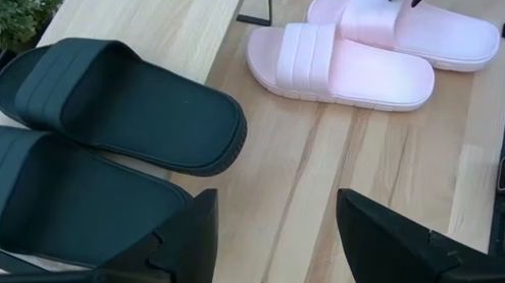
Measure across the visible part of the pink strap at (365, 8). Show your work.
Actual span ≈ 6.9 cm
Endpoints: (348, 3), (397, 20)
Span in the image = √((397 − 348)² + (20 − 3)²) = 52 px
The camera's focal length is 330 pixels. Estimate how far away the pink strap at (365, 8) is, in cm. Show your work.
Depth = focal length × actual span ÷ span in the image = 330 × 6.9 ÷ 52 = 43.8 cm
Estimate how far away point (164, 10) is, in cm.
34.7
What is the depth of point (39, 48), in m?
0.309
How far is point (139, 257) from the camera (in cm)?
6.2
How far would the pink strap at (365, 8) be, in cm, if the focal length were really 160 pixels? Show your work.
Depth = focal length × actual span ÷ span in the image = 160 × 6.9 ÷ 52 = 21.2 cm
